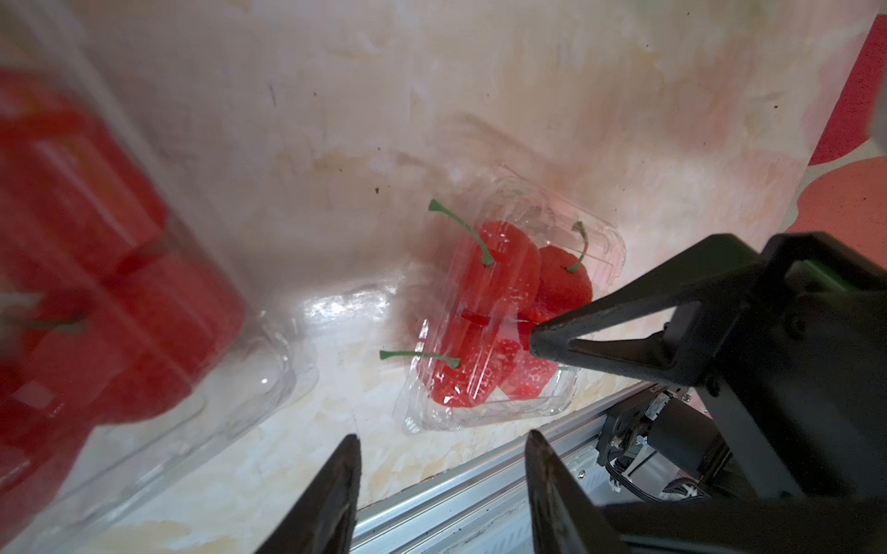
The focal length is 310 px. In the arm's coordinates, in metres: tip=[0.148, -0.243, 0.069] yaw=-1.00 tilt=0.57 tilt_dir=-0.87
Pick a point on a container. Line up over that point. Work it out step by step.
Container: at (488, 304)
Spot straight below the gripper: (370, 347)
Gap right in the image ≈ 0.043 m
Gap up in the image ≈ 0.020 m
Image right, in the arm's axes = (cos(yaw), sin(yaw)) = (cos(-1.00), sin(-1.00)) = (0.540, -0.841)
Image up, in the arm's axes = (-sin(yaw), cos(yaw)) = (0.841, 0.540)
Move = gap right × image right + gap up × image up = 0.043 × (0.540, -0.841) + 0.020 × (0.841, 0.540) = (0.040, -0.025) m
Goal = tip + move = (0.148, -0.243) + (0.040, -0.025) = (0.188, -0.268) m
Distance to move = √(0.040² + (-0.025)²) = 0.047 m
Lined up already (within 0.02 m)? 0.047 ≥ 0.02, so no
